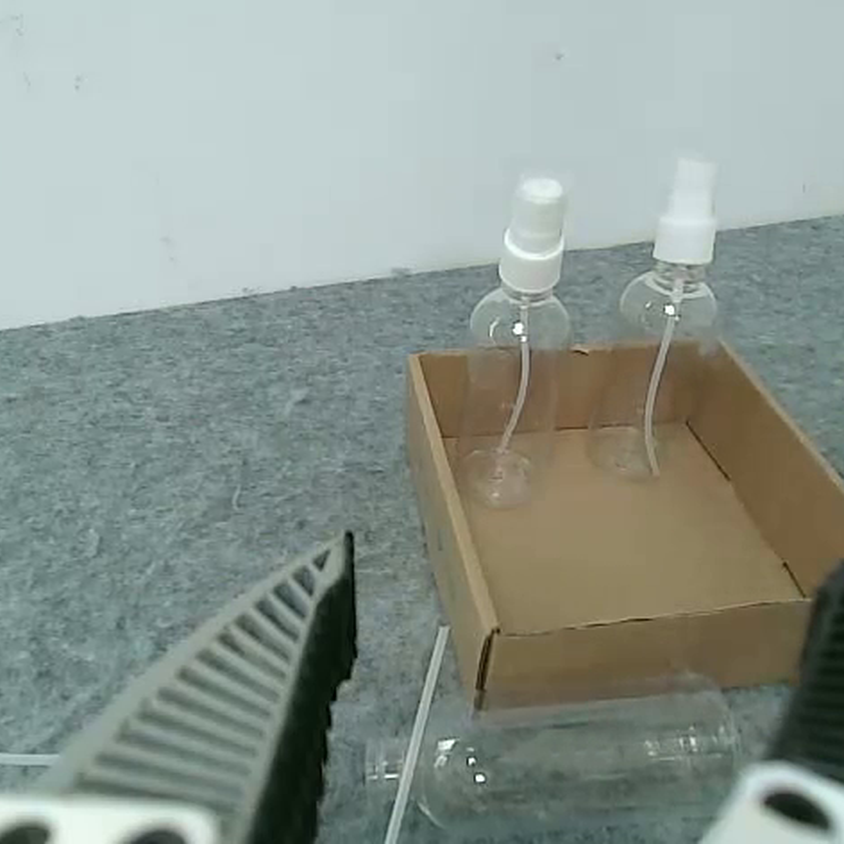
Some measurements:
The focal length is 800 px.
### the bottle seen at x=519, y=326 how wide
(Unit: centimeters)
4.4 centimeters.

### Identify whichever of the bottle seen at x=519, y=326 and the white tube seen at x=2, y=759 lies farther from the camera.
The bottle.

